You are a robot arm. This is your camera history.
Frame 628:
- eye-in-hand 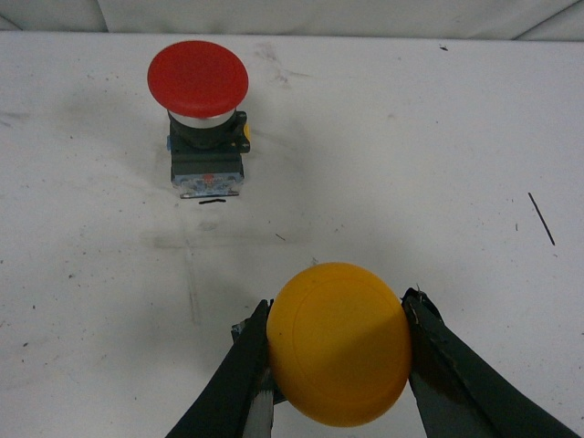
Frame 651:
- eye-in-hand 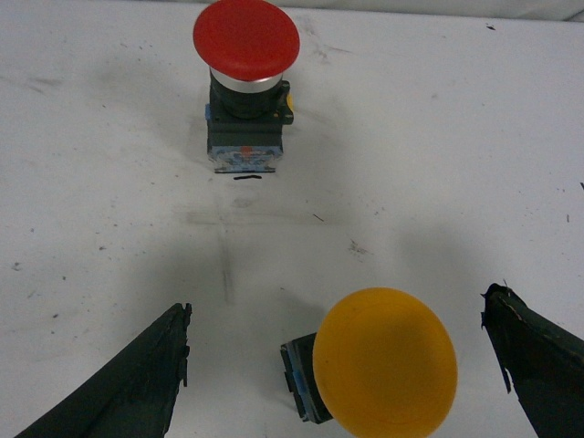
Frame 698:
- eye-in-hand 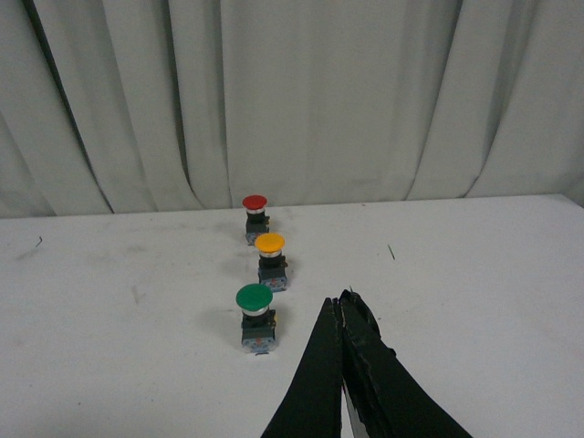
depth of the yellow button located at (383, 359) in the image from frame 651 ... 90 mm
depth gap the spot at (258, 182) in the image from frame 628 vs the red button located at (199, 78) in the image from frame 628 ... 69 mm
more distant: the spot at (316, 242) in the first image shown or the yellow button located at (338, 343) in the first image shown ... the spot at (316, 242) in the first image shown
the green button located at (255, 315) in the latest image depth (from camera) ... 370 mm
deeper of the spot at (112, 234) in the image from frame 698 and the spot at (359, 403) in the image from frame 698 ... the spot at (112, 234) in the image from frame 698
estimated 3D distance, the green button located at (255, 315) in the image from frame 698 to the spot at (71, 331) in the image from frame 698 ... 248 mm
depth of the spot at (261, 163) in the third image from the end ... 215 mm
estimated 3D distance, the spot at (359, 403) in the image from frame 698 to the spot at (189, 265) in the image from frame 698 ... 503 mm
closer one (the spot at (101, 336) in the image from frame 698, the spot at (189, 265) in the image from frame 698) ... the spot at (101, 336) in the image from frame 698
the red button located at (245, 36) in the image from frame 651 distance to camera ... 130 mm
